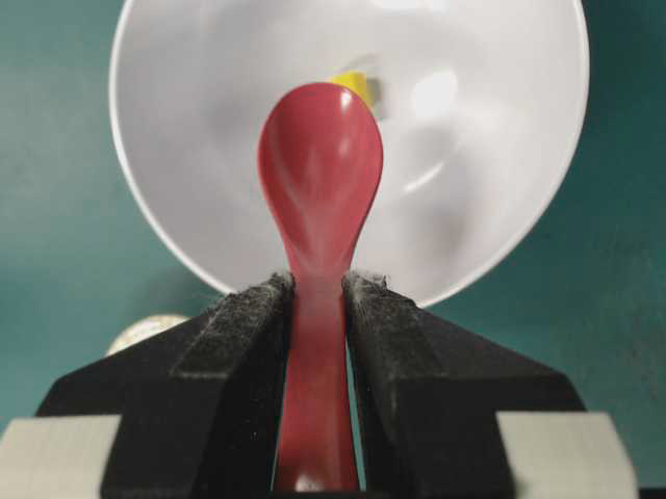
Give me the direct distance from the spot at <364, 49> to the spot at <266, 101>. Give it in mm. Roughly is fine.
43
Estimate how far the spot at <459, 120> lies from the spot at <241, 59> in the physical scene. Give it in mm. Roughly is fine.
84
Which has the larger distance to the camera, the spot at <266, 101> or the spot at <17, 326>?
spot at <17, 326>
